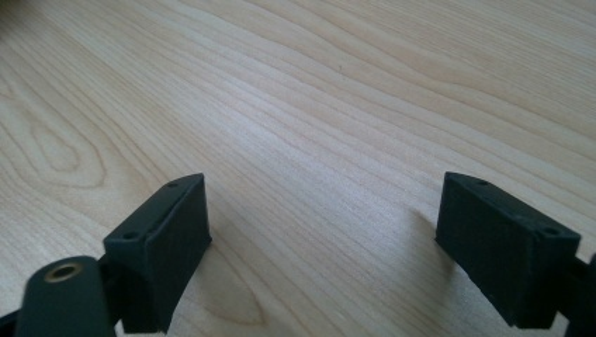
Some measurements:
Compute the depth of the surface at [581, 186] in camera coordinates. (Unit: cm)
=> Approx. 11.4 centimetres
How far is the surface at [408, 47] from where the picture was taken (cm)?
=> Approx. 14.9 centimetres
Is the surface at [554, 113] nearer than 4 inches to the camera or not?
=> No
